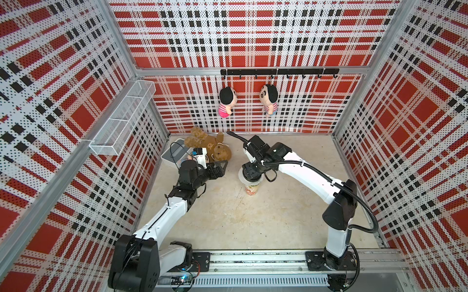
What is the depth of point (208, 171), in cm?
74.1
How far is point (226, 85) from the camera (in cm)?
100.5
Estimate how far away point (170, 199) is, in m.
0.58
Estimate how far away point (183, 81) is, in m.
0.97
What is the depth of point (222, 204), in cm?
91.6
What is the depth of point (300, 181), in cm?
53.9
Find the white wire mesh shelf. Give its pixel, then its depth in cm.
(139, 93), 90.0 cm
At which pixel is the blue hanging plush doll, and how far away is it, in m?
(268, 93), 0.933 m
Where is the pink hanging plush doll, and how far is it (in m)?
(229, 97), 0.939 m
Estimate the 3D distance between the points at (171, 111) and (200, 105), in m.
0.19
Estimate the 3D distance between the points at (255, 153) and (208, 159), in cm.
48.0
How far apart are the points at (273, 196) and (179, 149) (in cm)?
63.6
